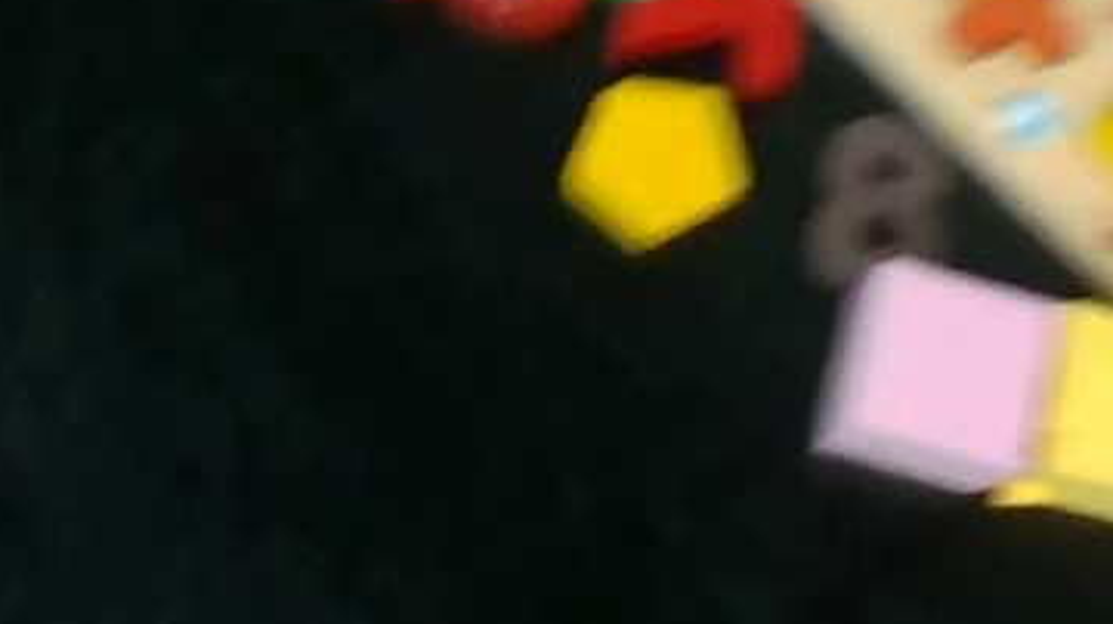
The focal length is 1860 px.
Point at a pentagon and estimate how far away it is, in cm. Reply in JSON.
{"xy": [660, 165], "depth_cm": 39.9}
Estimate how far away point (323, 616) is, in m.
0.37
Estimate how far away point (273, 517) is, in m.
0.38
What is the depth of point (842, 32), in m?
0.41
